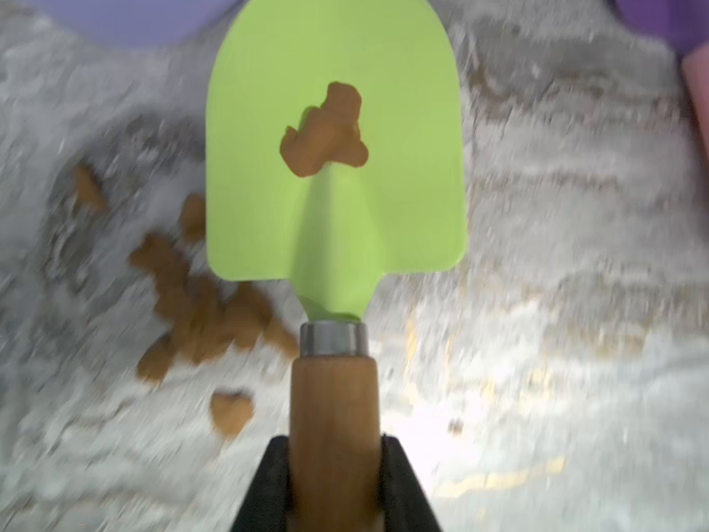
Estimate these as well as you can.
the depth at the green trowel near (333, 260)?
9.5 cm.
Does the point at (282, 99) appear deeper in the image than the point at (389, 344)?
No.
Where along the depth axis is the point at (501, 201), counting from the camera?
18.4 cm.
